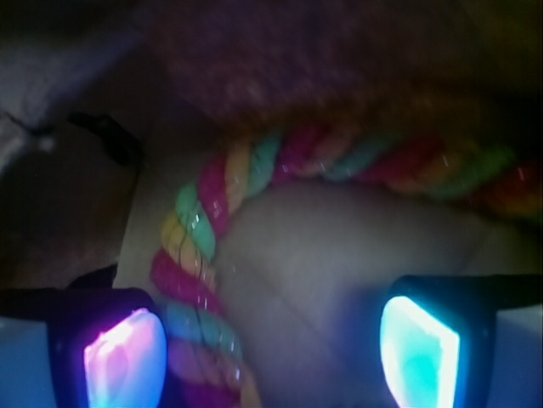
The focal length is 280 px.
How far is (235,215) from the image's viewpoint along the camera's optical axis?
96mm

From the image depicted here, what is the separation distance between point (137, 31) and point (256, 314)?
0.287 ft

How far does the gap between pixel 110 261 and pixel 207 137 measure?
56 mm

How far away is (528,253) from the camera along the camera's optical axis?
0.080 meters

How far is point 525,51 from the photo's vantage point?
2.43 inches

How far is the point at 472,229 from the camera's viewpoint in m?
0.085

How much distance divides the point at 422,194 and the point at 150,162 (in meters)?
0.096

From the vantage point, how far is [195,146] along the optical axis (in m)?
0.104

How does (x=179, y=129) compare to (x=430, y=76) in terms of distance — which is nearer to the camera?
(x=430, y=76)

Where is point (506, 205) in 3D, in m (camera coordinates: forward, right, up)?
(0.082, 0.078, 0.001)

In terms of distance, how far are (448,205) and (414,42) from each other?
50 mm

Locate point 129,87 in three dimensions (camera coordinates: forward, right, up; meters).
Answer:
(0.086, -0.040, 0.038)

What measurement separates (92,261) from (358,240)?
0.293 ft

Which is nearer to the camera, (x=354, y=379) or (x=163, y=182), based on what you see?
(x=354, y=379)

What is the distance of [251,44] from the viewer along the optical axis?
0.076 m

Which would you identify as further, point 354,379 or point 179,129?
point 179,129

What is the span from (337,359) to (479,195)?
68mm

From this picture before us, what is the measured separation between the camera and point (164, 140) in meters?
0.103

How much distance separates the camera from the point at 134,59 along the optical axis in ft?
0.256

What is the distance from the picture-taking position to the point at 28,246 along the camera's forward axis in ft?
0.254

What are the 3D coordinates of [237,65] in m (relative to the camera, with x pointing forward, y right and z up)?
(0.082, -0.006, 0.042)
